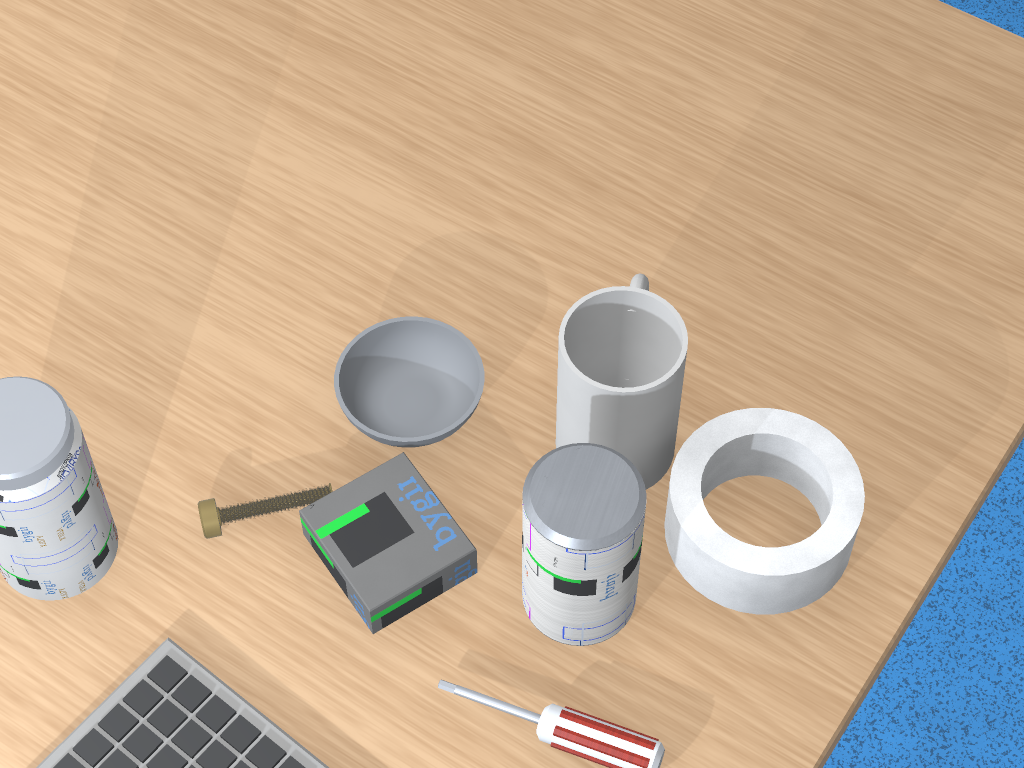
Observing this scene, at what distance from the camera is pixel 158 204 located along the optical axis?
129.9 cm

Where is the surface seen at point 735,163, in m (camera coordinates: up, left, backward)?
(0.149, -0.151, -1.316)

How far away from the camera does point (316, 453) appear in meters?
1.191

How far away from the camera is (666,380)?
1.083 m

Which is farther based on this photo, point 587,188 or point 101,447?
point 587,188

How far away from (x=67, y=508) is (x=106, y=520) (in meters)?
0.057

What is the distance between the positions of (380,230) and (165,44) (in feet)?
0.755

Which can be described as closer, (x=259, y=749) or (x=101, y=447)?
(x=259, y=749)

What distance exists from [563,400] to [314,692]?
21.8 cm

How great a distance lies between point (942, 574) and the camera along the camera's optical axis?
211.0 centimetres

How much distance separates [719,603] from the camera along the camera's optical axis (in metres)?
1.132

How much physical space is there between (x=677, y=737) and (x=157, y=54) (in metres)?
0.619

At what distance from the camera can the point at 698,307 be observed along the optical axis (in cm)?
125.0

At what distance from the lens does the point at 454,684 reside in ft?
3.582

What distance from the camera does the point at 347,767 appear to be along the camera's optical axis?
107.8cm

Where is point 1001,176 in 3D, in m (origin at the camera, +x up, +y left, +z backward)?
(0.139, -0.329, -1.309)

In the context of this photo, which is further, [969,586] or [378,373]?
[969,586]
